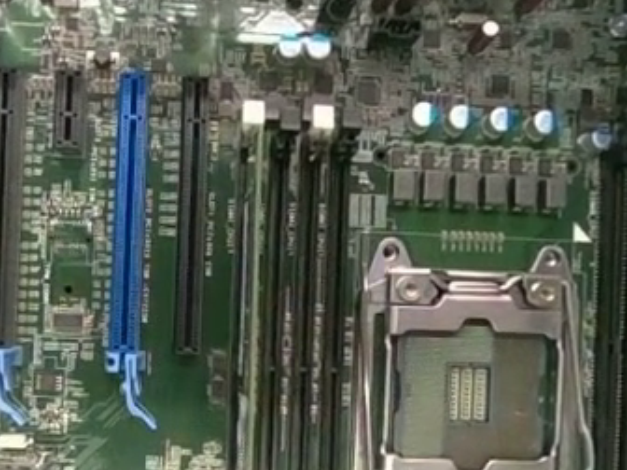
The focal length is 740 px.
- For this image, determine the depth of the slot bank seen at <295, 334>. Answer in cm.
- 24.6 cm
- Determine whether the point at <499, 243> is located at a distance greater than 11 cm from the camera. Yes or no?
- yes
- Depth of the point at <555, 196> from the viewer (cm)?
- 26.2 cm
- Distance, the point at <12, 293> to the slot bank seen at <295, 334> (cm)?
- 9.5 cm
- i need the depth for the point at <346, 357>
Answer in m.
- 0.248 m
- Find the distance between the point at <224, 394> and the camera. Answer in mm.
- 241 mm
